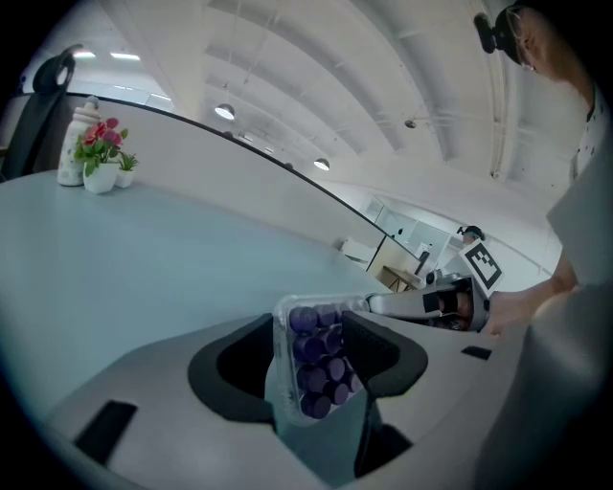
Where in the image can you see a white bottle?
[71, 144]

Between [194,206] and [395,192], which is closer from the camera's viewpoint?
[194,206]

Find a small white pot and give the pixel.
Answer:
[99, 179]

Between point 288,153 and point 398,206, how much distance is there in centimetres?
487.4

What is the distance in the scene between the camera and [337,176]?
201.29 inches

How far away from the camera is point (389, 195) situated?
3.521 metres

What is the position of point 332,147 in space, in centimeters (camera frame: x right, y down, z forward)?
(95.4, -357.7, 479.9)

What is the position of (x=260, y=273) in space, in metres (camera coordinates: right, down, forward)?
(-0.092, 0.059, 0.270)

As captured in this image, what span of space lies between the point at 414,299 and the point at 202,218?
0.463 meters

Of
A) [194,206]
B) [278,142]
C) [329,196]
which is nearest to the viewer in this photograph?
[194,206]

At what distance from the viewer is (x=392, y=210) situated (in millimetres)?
5008

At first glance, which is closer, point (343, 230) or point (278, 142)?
point (343, 230)

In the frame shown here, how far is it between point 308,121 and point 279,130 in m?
1.557

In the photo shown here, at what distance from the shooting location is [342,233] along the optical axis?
0.847m

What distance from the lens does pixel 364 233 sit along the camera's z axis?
3.135ft

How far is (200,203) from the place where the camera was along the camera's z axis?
16.59 inches

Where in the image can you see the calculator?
(314,362)

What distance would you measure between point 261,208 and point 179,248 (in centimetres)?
39.7

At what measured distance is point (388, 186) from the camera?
11.745ft

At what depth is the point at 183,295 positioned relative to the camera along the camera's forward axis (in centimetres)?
13.7
